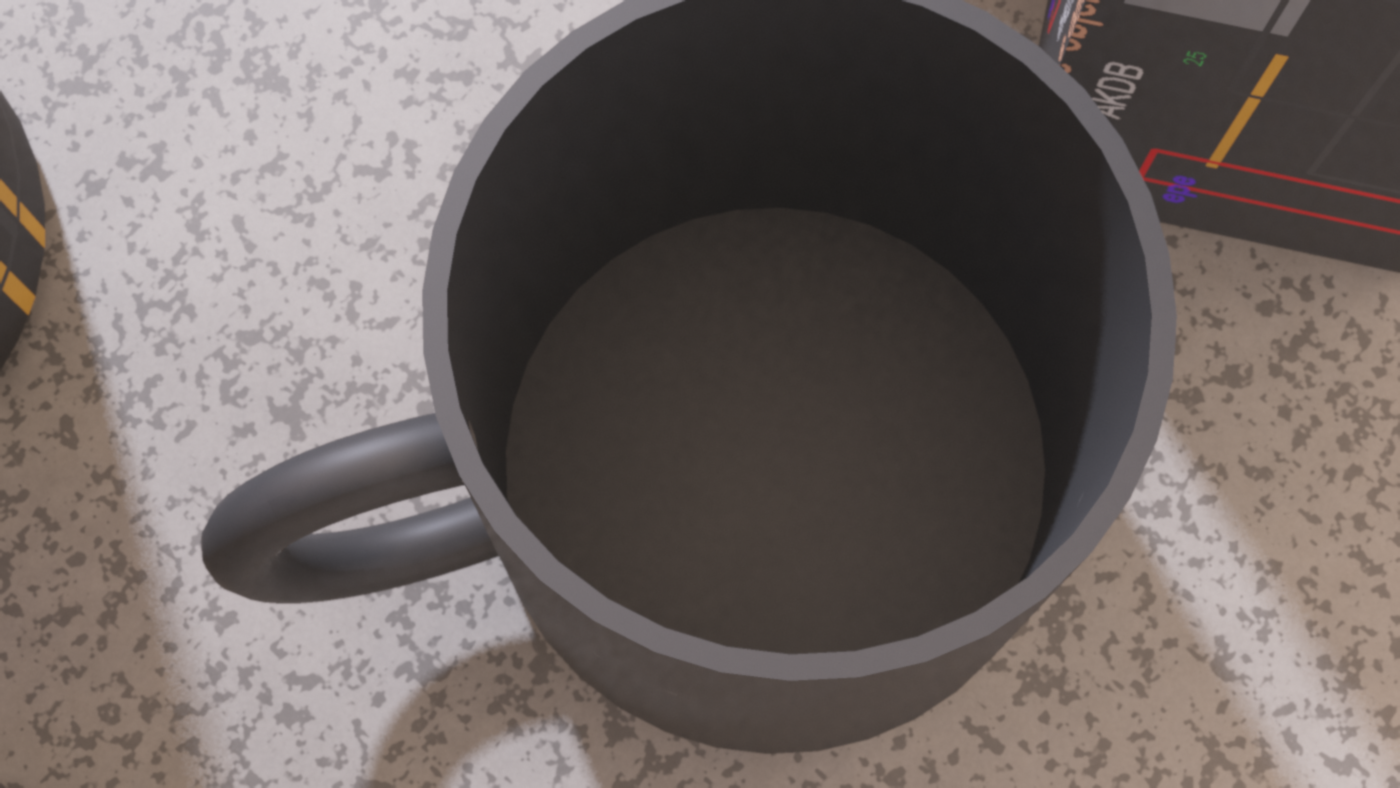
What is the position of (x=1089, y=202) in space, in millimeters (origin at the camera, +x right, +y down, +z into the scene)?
(50, -25, 263)

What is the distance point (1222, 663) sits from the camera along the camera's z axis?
317mm

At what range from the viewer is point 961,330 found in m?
0.327

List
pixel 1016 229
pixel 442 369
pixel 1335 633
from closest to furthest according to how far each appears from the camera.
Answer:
pixel 442 369 < pixel 1016 229 < pixel 1335 633

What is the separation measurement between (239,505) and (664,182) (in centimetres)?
9.1

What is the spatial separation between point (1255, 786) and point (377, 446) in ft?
0.489

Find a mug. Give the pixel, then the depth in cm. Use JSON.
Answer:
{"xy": [761, 366], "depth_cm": 32.6}

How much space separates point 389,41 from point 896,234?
9.3cm

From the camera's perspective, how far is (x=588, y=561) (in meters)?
0.317

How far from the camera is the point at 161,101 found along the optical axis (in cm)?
34.3

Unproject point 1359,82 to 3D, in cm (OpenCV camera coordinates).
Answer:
(8.9, -4.2, 27.6)

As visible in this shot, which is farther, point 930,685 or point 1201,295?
point 1201,295

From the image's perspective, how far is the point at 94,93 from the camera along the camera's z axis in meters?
0.343

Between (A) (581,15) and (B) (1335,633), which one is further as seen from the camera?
(A) (581,15)

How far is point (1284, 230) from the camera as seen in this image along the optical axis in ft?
1.075

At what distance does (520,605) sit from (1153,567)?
0.100m

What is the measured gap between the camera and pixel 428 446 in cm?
25.1

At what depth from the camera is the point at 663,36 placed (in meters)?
0.264
